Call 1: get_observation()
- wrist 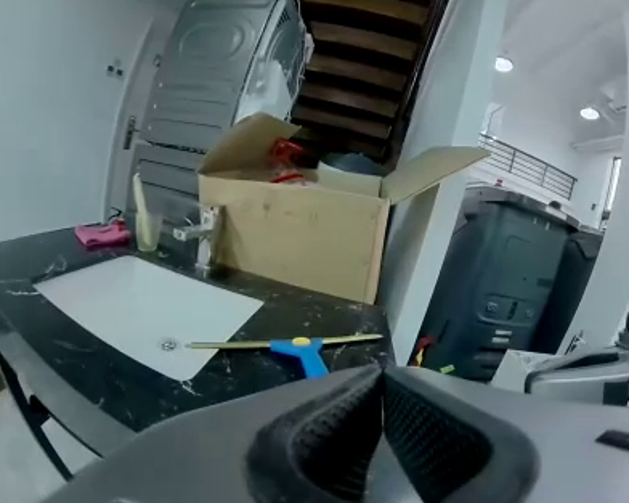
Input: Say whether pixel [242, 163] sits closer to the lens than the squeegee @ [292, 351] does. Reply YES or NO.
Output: NO
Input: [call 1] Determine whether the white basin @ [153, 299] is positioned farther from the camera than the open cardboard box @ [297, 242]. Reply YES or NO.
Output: NO
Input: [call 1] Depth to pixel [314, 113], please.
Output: 218.7 cm
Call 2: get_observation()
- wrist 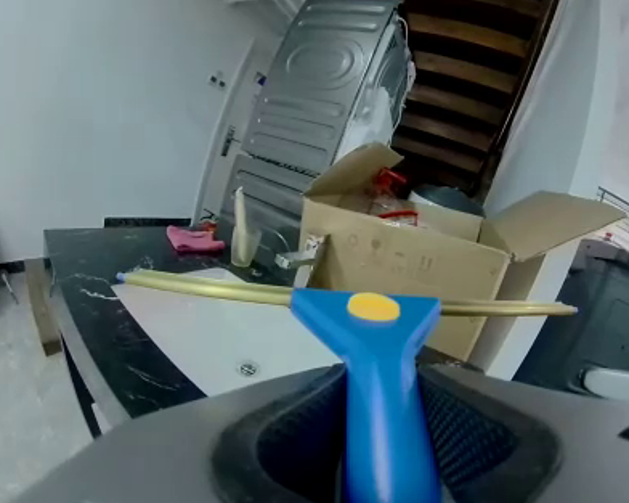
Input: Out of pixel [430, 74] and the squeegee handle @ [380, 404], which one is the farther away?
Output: pixel [430, 74]
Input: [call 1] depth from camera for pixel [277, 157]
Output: 99.1 cm
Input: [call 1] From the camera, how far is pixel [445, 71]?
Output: 102.1 cm
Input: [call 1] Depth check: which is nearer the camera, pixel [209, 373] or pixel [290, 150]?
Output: pixel [209, 373]
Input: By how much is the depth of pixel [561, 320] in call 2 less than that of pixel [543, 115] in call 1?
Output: 313.9 cm
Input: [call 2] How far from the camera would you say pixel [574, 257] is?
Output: 56.8 cm
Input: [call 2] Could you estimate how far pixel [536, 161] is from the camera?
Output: 81.1 cm
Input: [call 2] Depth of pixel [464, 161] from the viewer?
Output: 183.0 cm
